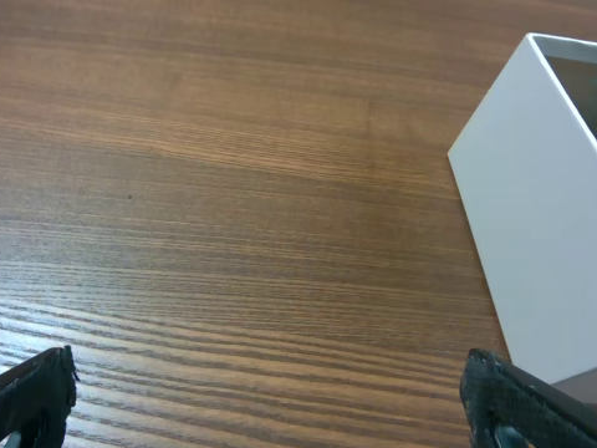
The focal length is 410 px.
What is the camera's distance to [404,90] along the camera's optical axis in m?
0.378

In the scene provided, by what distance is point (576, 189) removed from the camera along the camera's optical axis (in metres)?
0.198

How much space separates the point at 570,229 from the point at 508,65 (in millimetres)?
121

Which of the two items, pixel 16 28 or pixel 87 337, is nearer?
pixel 87 337

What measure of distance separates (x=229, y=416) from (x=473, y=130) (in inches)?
9.73

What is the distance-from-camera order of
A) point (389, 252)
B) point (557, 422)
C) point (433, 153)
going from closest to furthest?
1. point (557, 422)
2. point (389, 252)
3. point (433, 153)

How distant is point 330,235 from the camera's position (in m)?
0.265

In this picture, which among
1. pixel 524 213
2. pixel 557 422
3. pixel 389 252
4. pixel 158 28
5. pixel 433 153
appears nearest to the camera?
pixel 557 422

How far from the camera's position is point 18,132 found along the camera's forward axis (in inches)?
10.66

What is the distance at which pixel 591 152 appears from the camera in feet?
0.632

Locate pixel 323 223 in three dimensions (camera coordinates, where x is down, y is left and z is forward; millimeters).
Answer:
(0, -16, 271)

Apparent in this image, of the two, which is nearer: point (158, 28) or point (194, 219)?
point (194, 219)

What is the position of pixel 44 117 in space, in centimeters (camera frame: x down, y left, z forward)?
(-7.9, 18.8, 28.4)

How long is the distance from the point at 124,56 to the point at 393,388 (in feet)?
1.092

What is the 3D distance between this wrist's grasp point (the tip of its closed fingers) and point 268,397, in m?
0.118

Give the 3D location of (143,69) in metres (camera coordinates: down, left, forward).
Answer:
(-0.132, 0.132, 0.336)

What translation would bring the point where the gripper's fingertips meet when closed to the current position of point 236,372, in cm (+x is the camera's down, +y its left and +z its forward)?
(4.2, 2.4, 11.0)

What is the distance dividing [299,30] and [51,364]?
0.405 meters

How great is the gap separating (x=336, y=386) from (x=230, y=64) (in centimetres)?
28.5

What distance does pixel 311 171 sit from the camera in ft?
0.975

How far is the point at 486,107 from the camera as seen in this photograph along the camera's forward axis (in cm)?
28.1

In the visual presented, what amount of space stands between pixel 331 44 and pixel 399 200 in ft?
0.667

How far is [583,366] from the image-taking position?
0.186m

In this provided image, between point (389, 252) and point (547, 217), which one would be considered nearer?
point (547, 217)

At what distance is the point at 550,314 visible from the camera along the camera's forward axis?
20.7cm

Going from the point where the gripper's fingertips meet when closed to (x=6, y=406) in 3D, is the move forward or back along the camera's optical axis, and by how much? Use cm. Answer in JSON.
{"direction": "back", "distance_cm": 2.6}

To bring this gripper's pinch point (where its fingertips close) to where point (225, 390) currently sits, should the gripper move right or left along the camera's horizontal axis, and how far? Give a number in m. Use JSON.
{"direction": "left", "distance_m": 0.029}
